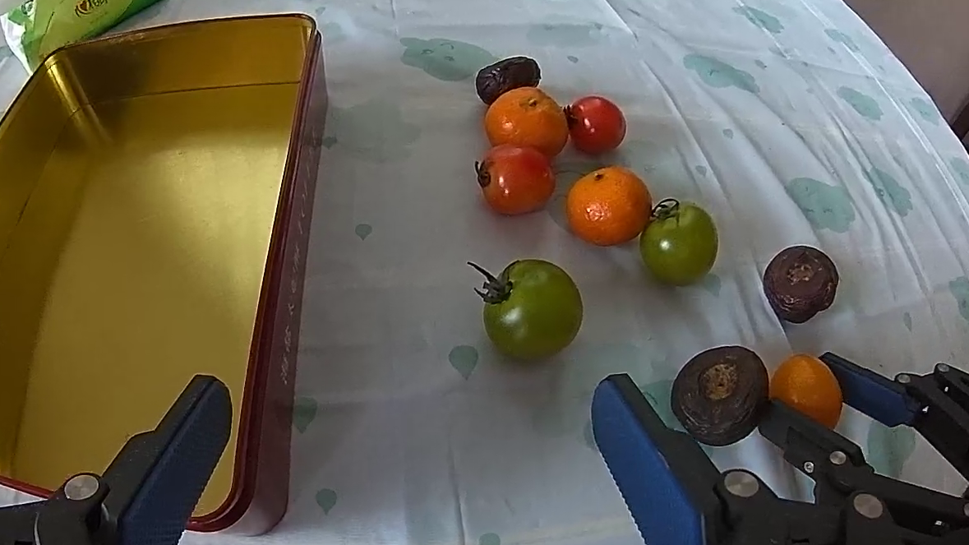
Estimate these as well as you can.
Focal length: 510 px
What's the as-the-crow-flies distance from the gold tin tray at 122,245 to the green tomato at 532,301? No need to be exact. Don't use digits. Nineteen centimetres.
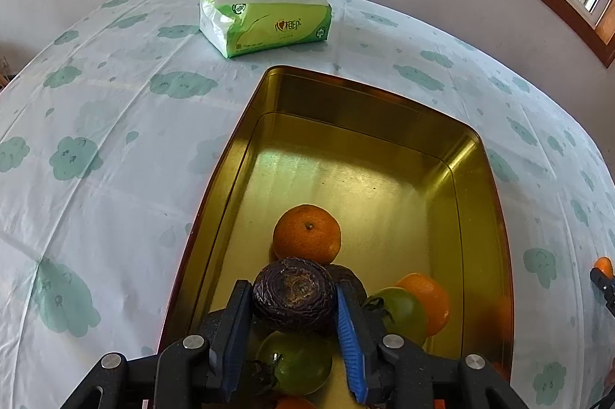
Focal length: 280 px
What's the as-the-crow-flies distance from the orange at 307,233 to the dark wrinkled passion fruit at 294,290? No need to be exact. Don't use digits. Five centimetres.
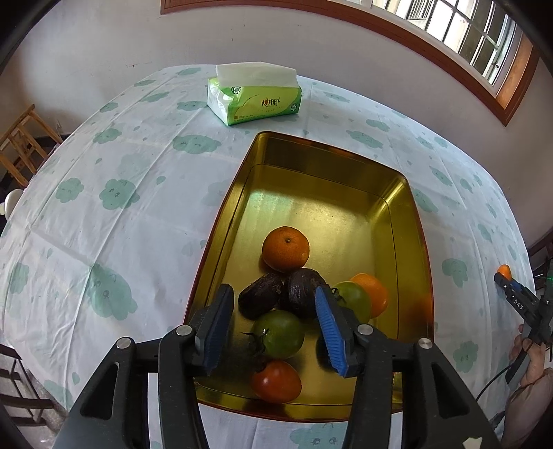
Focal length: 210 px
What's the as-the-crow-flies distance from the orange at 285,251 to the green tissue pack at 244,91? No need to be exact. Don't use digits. Twenty-four centimetres.
